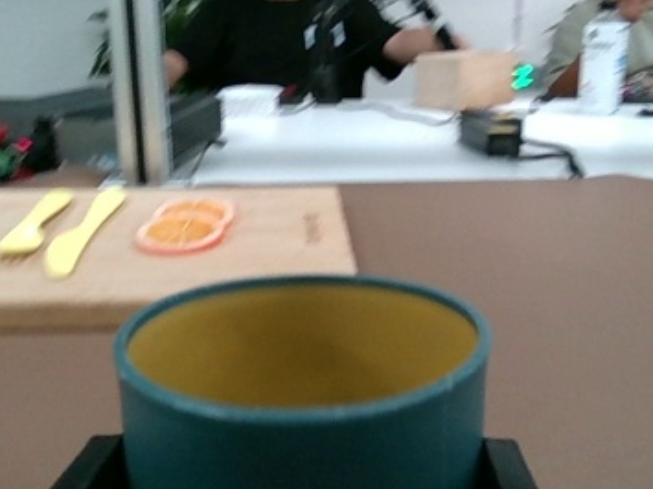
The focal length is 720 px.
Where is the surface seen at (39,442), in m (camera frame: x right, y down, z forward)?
(-0.113, 0.078, 0.286)

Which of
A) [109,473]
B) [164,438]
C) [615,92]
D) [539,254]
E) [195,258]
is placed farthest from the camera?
[615,92]

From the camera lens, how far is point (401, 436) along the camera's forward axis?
117 mm

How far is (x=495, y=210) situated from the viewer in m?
0.594

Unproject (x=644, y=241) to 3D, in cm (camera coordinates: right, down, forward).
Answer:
(23.2, -0.2, 51.3)

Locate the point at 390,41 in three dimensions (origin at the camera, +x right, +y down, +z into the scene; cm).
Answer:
(16.1, -51.0, 176.7)

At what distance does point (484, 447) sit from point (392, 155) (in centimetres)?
72.2

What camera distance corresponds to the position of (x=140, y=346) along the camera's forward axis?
5.99 inches

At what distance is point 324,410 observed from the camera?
0.374 ft

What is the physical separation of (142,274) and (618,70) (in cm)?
97.8

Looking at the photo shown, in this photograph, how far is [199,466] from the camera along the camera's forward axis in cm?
11.6

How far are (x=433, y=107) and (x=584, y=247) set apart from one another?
2.569ft

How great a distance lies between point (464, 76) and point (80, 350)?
38.37 inches

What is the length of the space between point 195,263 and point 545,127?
752mm

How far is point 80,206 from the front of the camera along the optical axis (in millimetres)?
538

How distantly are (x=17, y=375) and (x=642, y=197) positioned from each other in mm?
530

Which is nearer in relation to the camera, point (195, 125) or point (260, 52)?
point (195, 125)

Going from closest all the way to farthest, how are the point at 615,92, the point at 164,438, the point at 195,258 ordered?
1. the point at 164,438
2. the point at 195,258
3. the point at 615,92

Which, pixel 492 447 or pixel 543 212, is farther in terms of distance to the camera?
pixel 543 212

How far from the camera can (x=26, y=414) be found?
0.305 meters

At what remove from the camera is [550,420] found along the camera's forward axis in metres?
0.293

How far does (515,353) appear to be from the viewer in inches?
13.74

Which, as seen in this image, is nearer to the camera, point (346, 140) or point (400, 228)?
point (400, 228)
